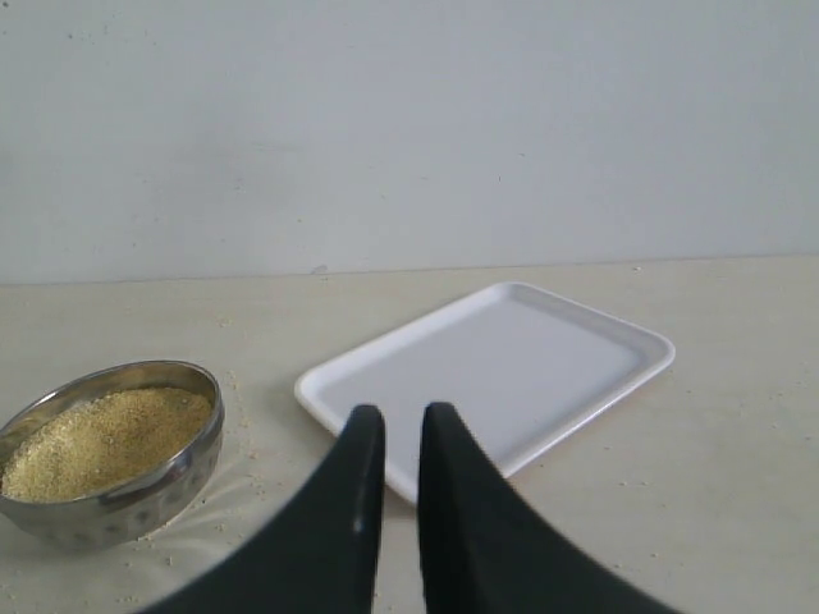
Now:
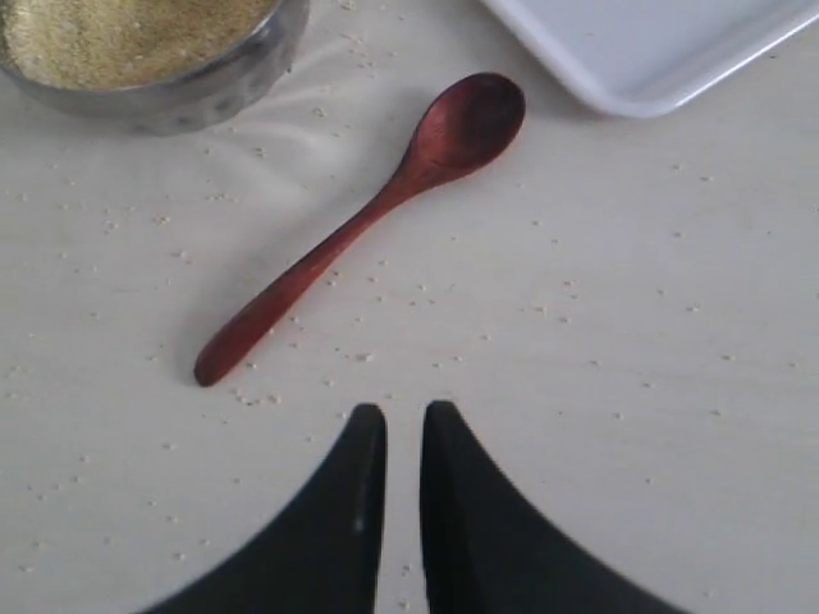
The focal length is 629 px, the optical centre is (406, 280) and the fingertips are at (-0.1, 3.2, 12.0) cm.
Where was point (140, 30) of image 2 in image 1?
[98, 474]
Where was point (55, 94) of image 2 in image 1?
[20, 506]
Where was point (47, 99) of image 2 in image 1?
[13, 512]
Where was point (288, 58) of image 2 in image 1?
[198, 485]
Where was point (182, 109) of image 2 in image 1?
[110, 516]
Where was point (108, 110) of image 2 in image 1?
[57, 517]
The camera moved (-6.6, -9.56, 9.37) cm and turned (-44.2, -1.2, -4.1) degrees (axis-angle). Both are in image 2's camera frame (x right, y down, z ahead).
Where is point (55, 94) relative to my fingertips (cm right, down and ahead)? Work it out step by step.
In image 1: (20, 506)
Lens distortion: small
Corrected for the turn = (20, 506) rotated by (44.2, 1.2, 4.1) degrees = (22, -36)
Shift in y = -36 − 94 = -130 px
Pixels from centre = -36 − 280 = -316 px
Depth = (focal length × move down − pixels from centre × move ahead) / shift = (629 × (-9.56) − (-316) × 9.37) / (-130) = (-6013.24 − (-2960.92)) / (-130) = -3052.32 / (-130) = 23.5 cm
Right of the camera = (x − centre x) × depth / focal length = (55 − 406) × 23.5 / 629 = -13.1 cm
Down from the camera = (y − centre y) × depth / focal length = (94 − 280) × 23.5 / 629 = -6.9 cm
Offset = (right, down, depth) − fingertips = (-13.1, -6.9, 23.5) − (-0.1, 3.2, 12.0) = (-13.0, -10.1, 11.5) cm
Is that point where the fingertips would close? no
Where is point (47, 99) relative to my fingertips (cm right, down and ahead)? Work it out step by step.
In image 1: (13, 512)
Lens distortion: small
Corrected for the turn = (13, 512) rotated by (44.2, 1.2, 4.1) degrees = (17, -30)
Shift in y = -30 − 99 = -129 px
Pixels from centre = -30 − 280 = -310 px
Depth = (focal length × move down − pixels from centre × move ahead) / shift = (629 × (-9.56) − (-310) × 9.37) / (-129) = (-6013.24 − (-2904.7)) / (-129) = -3108.54 / (-129) = 24.1 cm
Right of the camera ≈ -13.6 cm
Down from the camera ≈ -6.9 cm
Offset = (right, down, depth) − fingertips = (-13.6, -6.9, 24.1) − (-0.1, 3.2, 12.0) = (-13.5, -10.1, 12.1) cm
Is that point where the fingertips would close? no
